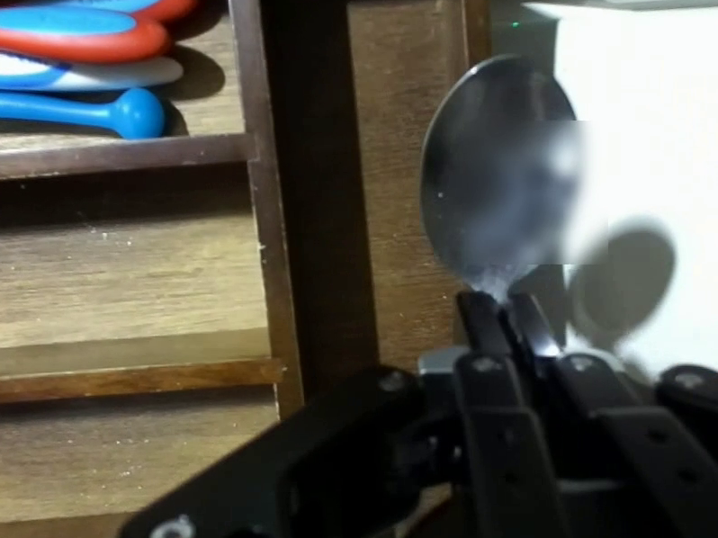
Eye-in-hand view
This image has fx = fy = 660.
Prompt: closest to cam between the brown drawer and the metal spoon?
Response: The metal spoon.

